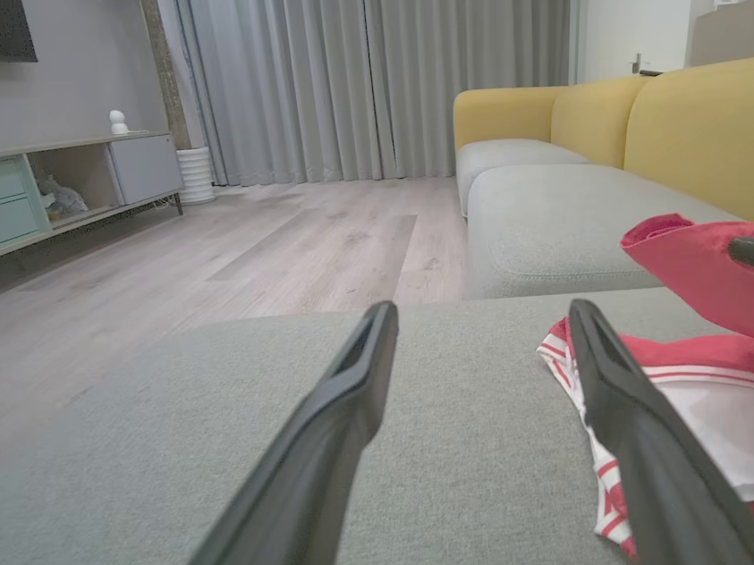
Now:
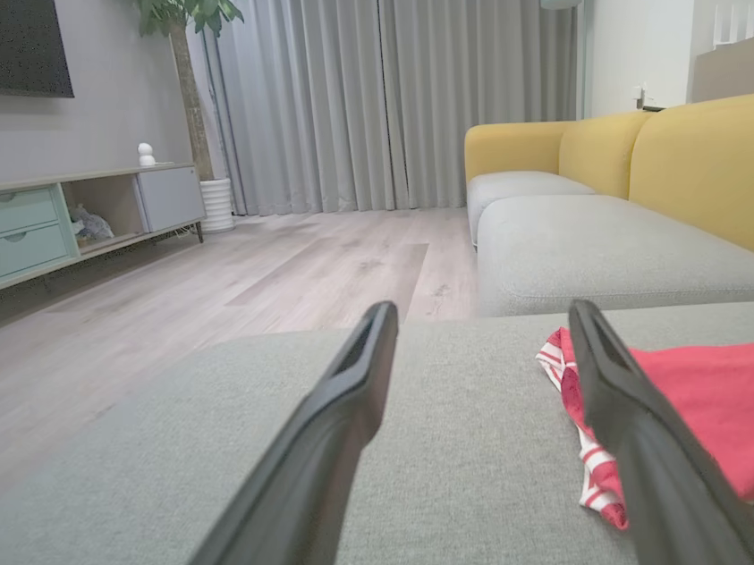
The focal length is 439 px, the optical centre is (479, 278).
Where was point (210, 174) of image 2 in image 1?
[187, 143]
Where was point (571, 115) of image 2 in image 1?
[564, 80]
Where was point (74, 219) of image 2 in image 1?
[44, 192]
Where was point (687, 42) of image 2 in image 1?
[687, 2]
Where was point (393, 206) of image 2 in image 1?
[379, 176]
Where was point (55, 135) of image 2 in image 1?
[18, 102]
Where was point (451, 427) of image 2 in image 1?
[443, 435]
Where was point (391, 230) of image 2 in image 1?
[378, 200]
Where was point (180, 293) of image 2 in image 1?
[158, 269]
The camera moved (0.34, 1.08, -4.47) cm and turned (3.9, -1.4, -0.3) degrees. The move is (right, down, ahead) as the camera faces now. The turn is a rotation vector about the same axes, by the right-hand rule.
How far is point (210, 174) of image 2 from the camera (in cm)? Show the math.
In image 1: (187, 143)
Lens distortion: small
Corrected for the turn = (187, 143) rotated by (-3.9, 1.4, 0.3) degrees = (208, 175)
Disparity in x = 208 - 210 = -2 px, too small to triangulate
Depth ≈ 304.2 cm
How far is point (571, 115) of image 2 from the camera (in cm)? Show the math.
In image 1: (564, 80)
Lens distortion: small
Corrected for the turn = (564, 80) rotated by (-3.9, 1.4, 0.3) degrees = (574, 115)
Disparity in x = 574 - 571 = 3 px, too small to triangulate
Depth ≈ 359.5 cm
